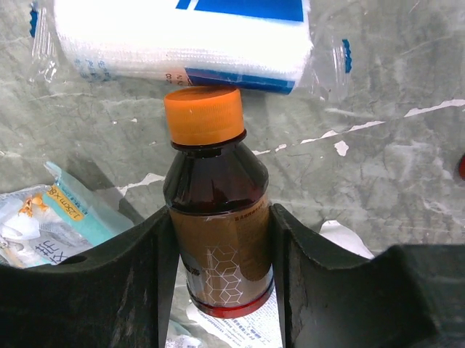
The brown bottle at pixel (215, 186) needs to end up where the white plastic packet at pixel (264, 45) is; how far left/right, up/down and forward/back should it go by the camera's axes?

0.02 m to the right, 0.05 m up and 0.01 m back

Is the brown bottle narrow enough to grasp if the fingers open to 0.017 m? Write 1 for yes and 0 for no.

0

